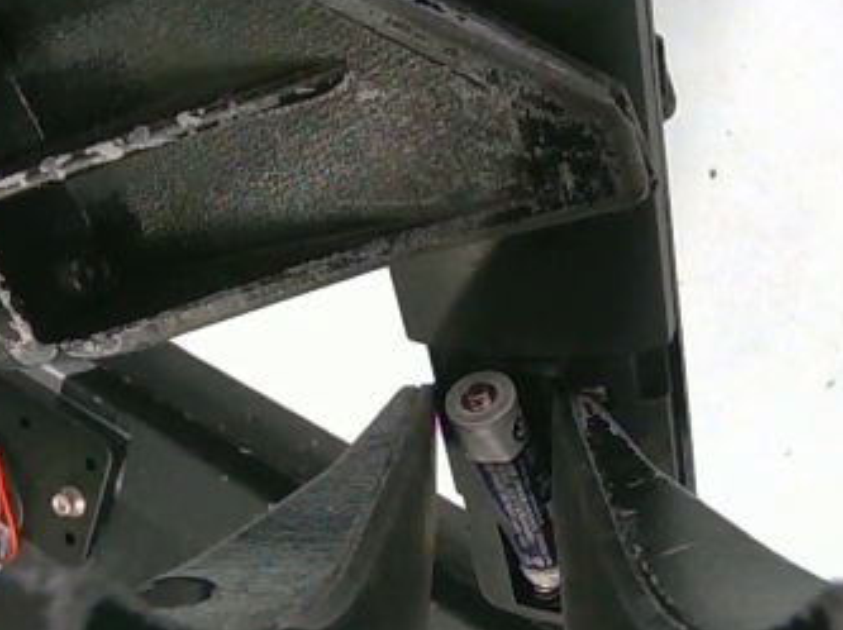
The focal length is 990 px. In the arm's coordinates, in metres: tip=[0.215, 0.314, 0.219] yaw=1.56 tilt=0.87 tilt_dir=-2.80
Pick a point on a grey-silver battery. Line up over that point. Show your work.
Grey-silver battery: at (482, 403)
Spot straight below the gripper: (493, 408)
Offset right in the image ≈ 0.000 m
Offset up in the image ≈ 0.001 m
Image right, in the arm's axes = (cos(yaw), sin(yaw)) = (cos(1.56), sin(1.56)) = (0.011, 1.000)
Image up, in the arm's axes = (-sin(yaw), cos(yaw)) = (-1.000, 0.011)
Move = offset right × image right + offset up × image up = 0.000 × (0.011, 1.000) + 0.001 × (-1.000, 0.011) = (-0.001, 0.000) m
New position = tip + move = (0.215, 0.314) + (-0.001, 0.000) = (0.214, 0.314) m
Length of the move = √((-0.001)² + 0.000²) = 0.001 m
Lined up already (within 0.02 m)? 0.001 < 0.02, so yes
